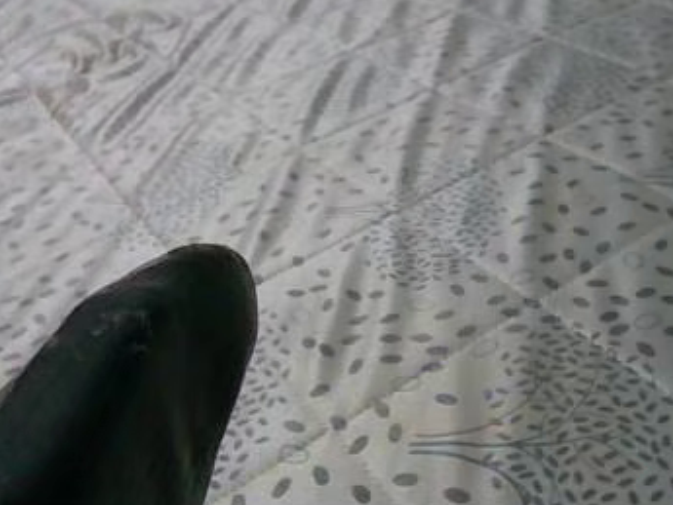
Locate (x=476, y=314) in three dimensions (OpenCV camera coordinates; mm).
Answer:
(58, 26, 326)

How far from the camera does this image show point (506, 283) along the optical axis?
33.8cm

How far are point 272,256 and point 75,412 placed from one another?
32.8 centimetres

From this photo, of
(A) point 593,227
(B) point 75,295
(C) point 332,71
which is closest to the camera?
(A) point 593,227

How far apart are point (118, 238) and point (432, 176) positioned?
0.169m

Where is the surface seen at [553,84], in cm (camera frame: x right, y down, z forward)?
(13.3, -10.3, 47.6)

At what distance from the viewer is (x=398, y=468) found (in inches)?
10.84

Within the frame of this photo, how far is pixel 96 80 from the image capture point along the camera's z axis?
639 millimetres

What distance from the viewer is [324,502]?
0.273 m

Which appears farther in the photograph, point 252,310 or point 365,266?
point 365,266

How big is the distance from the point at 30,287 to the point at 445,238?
0.686 ft

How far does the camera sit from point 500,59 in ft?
1.702

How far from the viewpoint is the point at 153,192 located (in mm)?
476

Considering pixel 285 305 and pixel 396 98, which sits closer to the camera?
pixel 285 305

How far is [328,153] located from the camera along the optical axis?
1.529ft

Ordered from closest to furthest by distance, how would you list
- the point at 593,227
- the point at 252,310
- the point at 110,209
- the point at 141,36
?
the point at 252,310 < the point at 593,227 < the point at 110,209 < the point at 141,36

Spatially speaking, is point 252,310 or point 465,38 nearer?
point 252,310

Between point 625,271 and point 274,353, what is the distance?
15.2cm

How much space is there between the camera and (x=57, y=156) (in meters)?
0.541

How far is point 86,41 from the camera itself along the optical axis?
2.353 feet

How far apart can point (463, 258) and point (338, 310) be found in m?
0.061

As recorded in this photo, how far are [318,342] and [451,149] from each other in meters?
0.156

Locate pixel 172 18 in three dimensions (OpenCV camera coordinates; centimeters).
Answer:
(-14.2, -20.6, 72.4)
